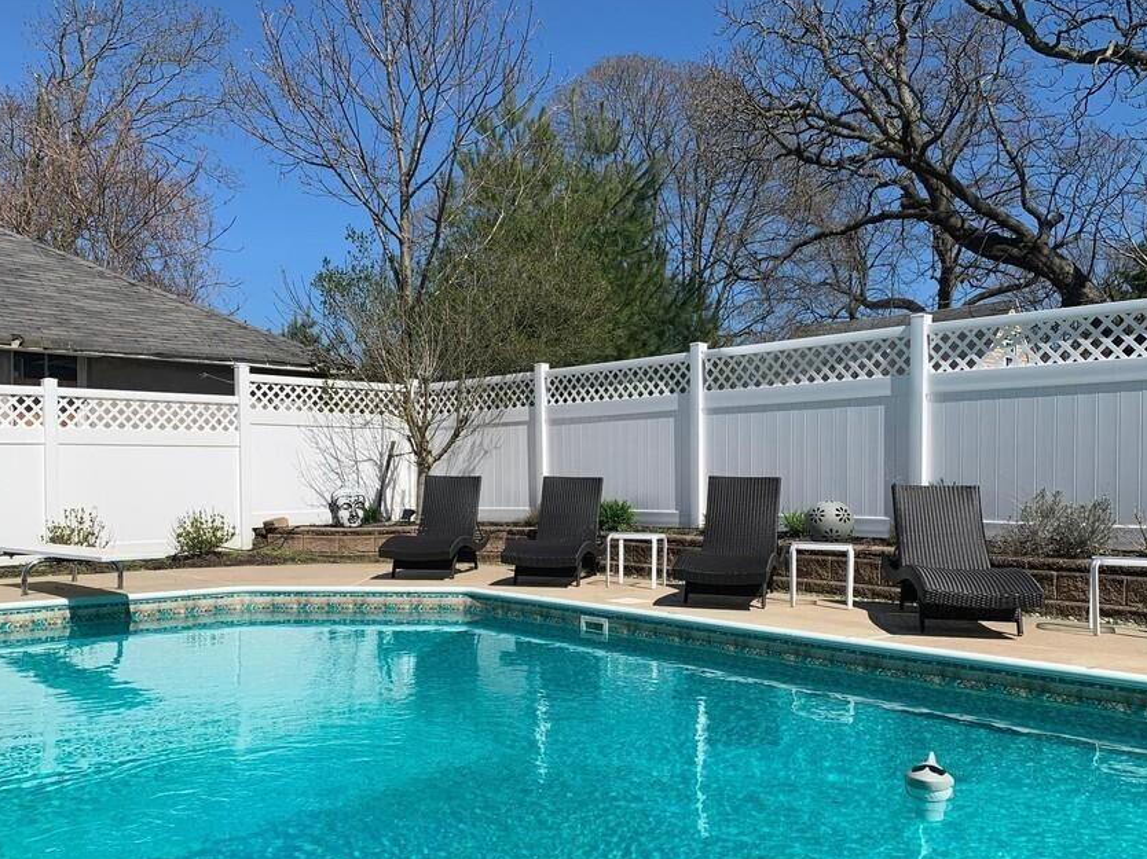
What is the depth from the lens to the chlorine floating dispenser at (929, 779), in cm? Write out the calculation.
Edge pixels: (915, 764), (945, 801)
Physical size across the line of sight ≈ 21.1 cm
Apparent size = sqrt((945 - 915)^2 + (801 - 764)^2) = 48 px
Focal length ≈ 1010 px
Distance = focal length * physical size / apparent size = 1010 * 21.1 / 48 = 444.0 cm
